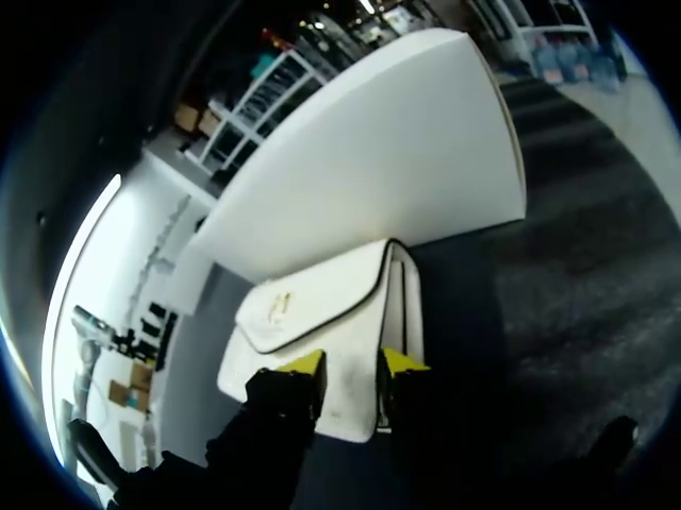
Which is closer to the camera if you compare the point at 300,136 and the point at 225,327?
Answer: the point at 300,136
Tell me the distance from the camera to the point at 345,138.
Answer: 13.3 centimeters
Where along the depth axis is the point at 221,99, counting from the camera?
Answer: 174.2 centimeters
what depth is the point at 503,349 at
Answer: 11.5 centimeters
